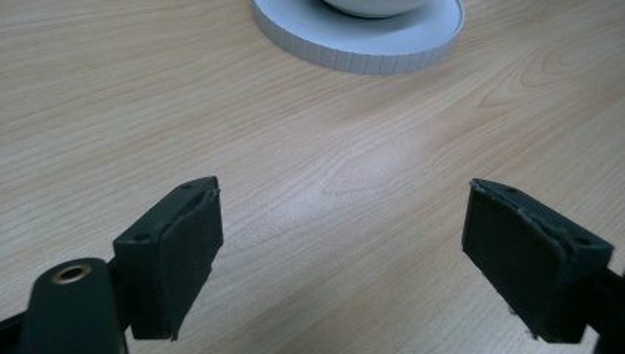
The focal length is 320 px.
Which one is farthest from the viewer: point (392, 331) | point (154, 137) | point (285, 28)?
point (285, 28)

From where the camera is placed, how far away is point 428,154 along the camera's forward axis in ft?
0.599

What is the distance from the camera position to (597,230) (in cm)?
16.3

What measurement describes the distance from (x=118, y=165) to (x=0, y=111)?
77 millimetres

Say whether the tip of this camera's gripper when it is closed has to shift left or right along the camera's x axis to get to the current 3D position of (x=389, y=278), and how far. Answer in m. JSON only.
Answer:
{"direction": "right", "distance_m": 0.024}

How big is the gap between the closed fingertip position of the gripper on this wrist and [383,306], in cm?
5.4

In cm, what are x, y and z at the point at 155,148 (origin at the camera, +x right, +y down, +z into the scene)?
(-8.3, -1.5, 16.9)

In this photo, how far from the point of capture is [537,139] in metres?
0.197

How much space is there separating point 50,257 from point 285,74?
0.157 m

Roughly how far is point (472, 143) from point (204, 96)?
163 mm

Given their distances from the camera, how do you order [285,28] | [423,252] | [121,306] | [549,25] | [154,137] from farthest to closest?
[549,25] > [285,28] > [154,137] > [423,252] > [121,306]

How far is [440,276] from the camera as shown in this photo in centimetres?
14.3

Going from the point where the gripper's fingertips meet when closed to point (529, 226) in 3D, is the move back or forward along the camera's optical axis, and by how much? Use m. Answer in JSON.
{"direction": "back", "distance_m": 0.043}

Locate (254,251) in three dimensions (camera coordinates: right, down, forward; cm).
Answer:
(-2.6, 3.3, 14.1)

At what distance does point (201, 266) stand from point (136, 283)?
0.065 feet

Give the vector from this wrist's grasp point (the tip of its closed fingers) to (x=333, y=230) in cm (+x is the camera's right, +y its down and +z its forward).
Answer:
(0.0, 1.8, 3.7)

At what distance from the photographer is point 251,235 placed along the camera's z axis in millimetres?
146

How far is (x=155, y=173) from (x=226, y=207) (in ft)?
0.136

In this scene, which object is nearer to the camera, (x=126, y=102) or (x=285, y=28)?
(x=126, y=102)

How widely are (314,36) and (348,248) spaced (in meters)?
0.146

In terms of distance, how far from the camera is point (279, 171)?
0.167 metres

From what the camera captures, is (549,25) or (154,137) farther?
(549,25)

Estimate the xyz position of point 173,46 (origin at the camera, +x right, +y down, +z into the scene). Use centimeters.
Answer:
(-9.5, -8.9, 21.7)

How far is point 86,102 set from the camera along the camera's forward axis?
0.182 metres

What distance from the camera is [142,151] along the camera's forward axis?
0.167 metres

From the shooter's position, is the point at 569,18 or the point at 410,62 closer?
the point at 410,62

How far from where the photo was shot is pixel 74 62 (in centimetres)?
19.9
